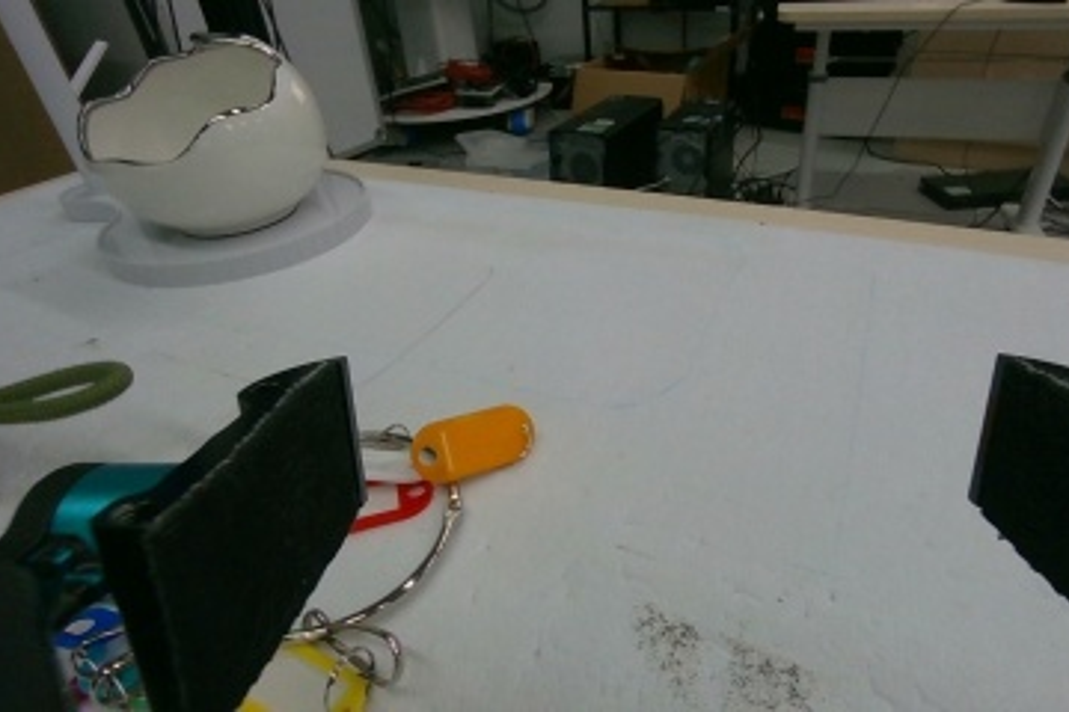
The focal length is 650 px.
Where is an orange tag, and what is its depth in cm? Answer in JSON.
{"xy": [473, 443], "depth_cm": 23.0}
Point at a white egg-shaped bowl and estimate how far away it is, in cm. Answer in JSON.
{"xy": [206, 140], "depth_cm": 34.8}
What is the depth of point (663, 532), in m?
0.213
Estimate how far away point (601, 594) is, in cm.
19.5
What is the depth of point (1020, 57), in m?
1.843
